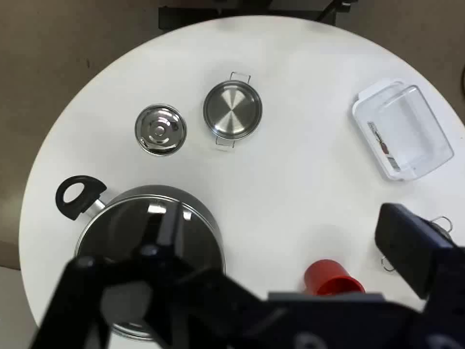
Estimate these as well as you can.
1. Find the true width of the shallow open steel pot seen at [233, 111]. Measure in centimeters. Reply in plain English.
In reality, the shallow open steel pot seen at [233, 111] is 10.4 cm wide.
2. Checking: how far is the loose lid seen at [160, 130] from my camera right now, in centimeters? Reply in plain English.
From the lens, the loose lid seen at [160, 130] is about 65.2 cm away.
